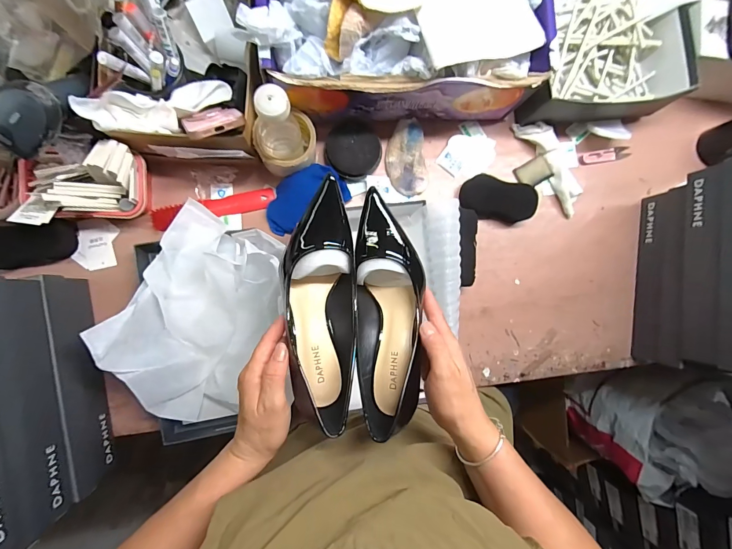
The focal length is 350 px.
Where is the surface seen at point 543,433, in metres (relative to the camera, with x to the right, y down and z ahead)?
(0.523, 0.469, 1.037)

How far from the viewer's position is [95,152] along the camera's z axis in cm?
47.1

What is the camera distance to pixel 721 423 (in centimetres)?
72.4

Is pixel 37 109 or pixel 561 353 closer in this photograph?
pixel 37 109

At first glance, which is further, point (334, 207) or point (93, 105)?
point (93, 105)

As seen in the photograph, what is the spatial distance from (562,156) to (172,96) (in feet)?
2.103

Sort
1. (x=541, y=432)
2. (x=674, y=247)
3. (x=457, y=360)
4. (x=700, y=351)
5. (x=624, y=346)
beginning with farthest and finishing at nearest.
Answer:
(x=541, y=432), (x=624, y=346), (x=674, y=247), (x=700, y=351), (x=457, y=360)

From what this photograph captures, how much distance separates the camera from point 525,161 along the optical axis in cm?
63.3

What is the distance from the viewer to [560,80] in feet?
1.986

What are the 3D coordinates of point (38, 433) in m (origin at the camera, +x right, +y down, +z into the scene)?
(-0.388, 0.188, 0.419)

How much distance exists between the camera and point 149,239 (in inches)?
22.36

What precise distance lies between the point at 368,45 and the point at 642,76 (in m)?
0.504

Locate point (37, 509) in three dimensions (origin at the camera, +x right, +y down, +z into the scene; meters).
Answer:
(-0.368, 0.264, 0.396)

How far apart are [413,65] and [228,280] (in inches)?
15.18

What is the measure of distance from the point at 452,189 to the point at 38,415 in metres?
0.658

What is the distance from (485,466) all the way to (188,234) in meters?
0.480

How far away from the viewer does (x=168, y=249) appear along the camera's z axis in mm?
520

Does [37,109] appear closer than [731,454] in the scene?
Yes

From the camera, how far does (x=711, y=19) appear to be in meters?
0.554

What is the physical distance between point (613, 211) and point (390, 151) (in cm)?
42.4

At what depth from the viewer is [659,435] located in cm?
73.8

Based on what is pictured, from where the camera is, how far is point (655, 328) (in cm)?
59.6

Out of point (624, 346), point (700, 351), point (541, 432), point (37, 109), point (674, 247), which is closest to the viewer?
point (37, 109)
